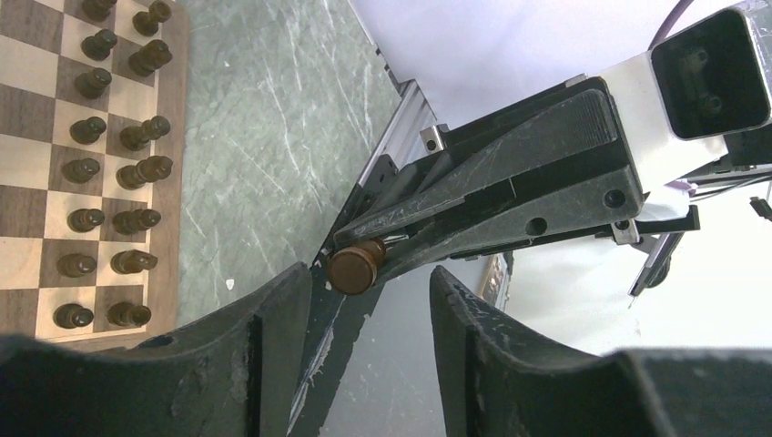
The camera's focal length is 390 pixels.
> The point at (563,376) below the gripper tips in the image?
yep
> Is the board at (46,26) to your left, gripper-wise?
yep
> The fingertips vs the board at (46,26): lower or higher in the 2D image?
lower
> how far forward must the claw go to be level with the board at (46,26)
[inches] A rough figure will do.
7 inches
